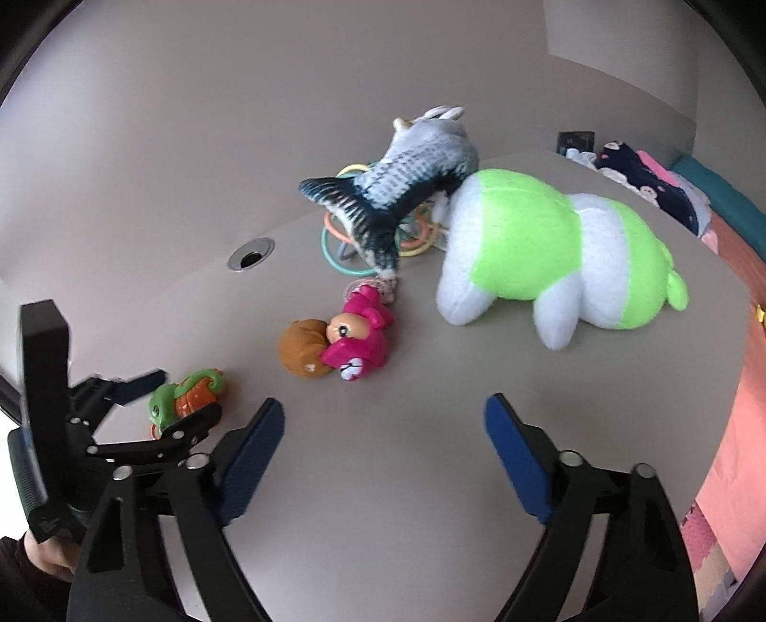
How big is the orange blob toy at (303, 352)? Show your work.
Real span ≈ 4.5 cm
Edges: (299, 320), (307, 378)
Apparent span = √((307 - 299)² + (378 - 320)²) = 59 px
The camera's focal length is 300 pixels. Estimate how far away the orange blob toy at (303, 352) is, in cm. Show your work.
Distance = focal length × real span / apparent span = 300 × 4.5 / 59 = 22.9 cm
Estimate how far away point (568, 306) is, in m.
0.183
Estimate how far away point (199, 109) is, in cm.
22.2
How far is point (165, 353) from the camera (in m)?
0.301
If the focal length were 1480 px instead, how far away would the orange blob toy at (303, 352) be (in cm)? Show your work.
Distance = focal length × real span / apparent span = 1480 × 4.5 / 59 = 112.9 cm
